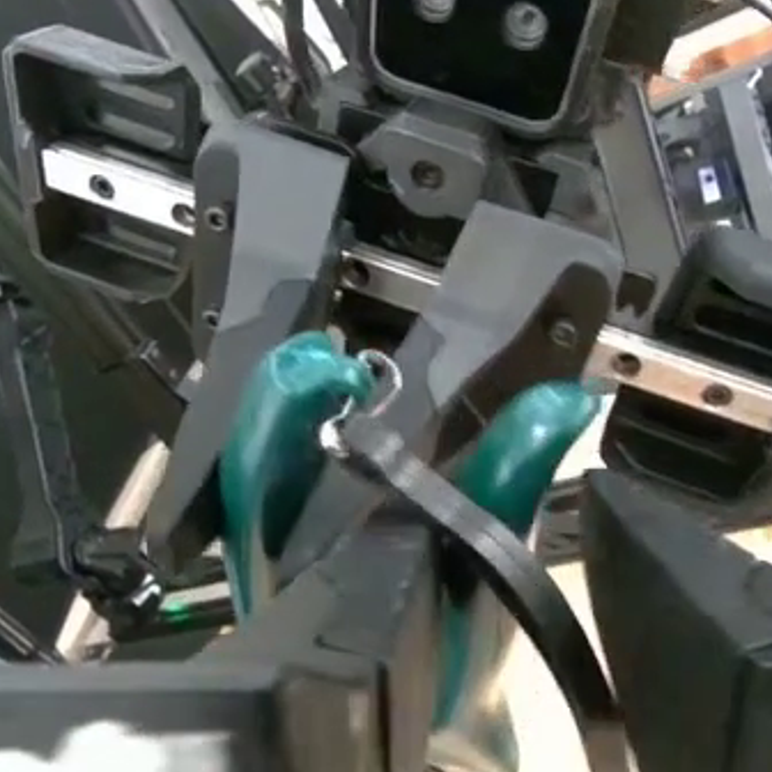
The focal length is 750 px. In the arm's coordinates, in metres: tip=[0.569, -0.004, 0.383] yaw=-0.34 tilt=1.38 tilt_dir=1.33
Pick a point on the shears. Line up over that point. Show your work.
Shears: at (288, 433)
Spot straight below the gripper: below the picture
Gap right in the picture ≈ -0.024 m
Gap up in the picture ≈ 0.001 m
Picture right, in the arm's axes = (cos(yaw), sin(yaw)) = (cos(-0.34), sin(-0.34)) = (0.943, -0.333)
Picture up, in the arm's axes = (-sin(yaw), cos(yaw)) = (0.333, 0.943)
Move = gap right * picture right + gap up * picture up = -0.024 * (0.943, -0.333) + 0.001 * (0.333, 0.943) = (-0.022, 0.009) m
Target = tip + move = (0.569, -0.004) + (-0.022, 0.009) = (0.547, 0.005) m
Distance to move = sqrt((-0.022)^2 + 0.009^2) = 0.024 m
Lined up before the move (within 0.02 m)? 0.024 >= 0.02, so no
